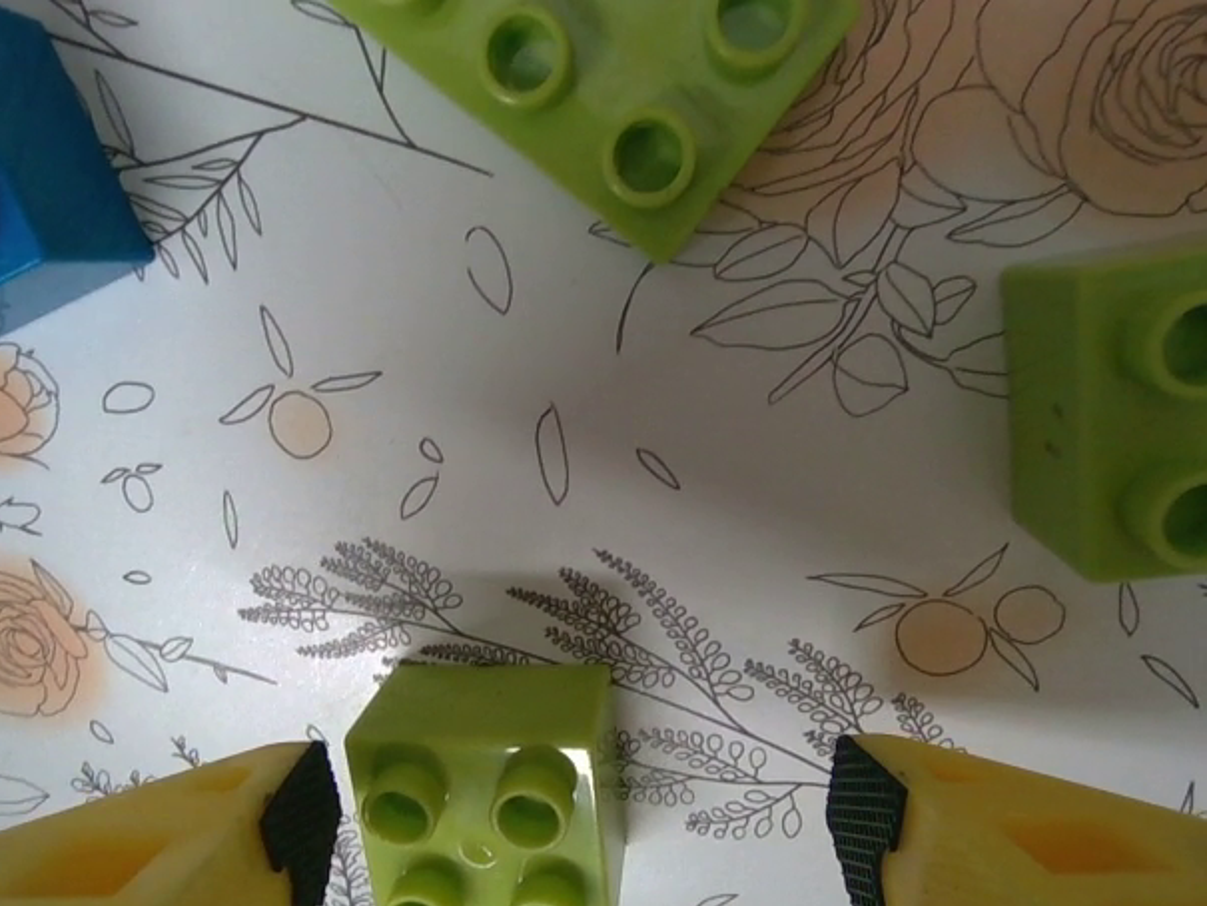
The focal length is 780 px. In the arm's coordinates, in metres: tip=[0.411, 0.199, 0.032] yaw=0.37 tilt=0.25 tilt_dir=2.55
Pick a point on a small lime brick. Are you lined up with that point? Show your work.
Small lime brick: at (489, 819)
Spot straight below the gripper: (584, 775)
Gap right in the image ≈ -0.012 m
Gap up in the image ≈ -0.006 m
Image right, in the arm's axes = (cos(yaw), sin(yaw)) = (cos(0.37), sin(0.37)) = (0.932, 0.362)
Image up, in the arm's axes = (-sin(yaw), cos(yaw)) = (-0.362, 0.932)
Move = gap right × image right + gap up × image up = -0.012 × (0.932, 0.362) + (-0.006) × (-0.362, 0.932) = (-0.009, -0.010) m
New position = tip + move = (0.411, 0.199) + (-0.009, -0.010) = (0.402, 0.189) m
Distance to move = √((-0.009)² + (-0.010)²) = 0.013 m
Lined up (within 0.02 m)? 0.013 < 0.02, so yes
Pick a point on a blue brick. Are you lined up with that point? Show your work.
Blue brick: at (10, 180)
Spot straight below the gripper: (584, 775)
Gap right in the image ≈ -0.061 m
Gap up in the image ≈ 0.069 m
Image right, in the arm's axes = (cos(yaw), sin(yaw)) = (cos(0.37), sin(0.37)) = (0.932, 0.362)
Image up, in the arm's axes = (-sin(yaw), cos(yaw)) = (-0.362, 0.932)
Move = gap right × image right + gap up × image up = -0.061 × (0.932, 0.362) + 0.069 × (-0.362, 0.932) = (-0.082, 0.042) m
New position = tip + move = (0.411, 0.199) + (-0.082, 0.042) = (0.329, 0.241) m
Distance to move = √((-0.082)² + 0.042²) = 0.092 m
Lined up (within 0.02 m)? 0.092 ≥ 0.02, so no
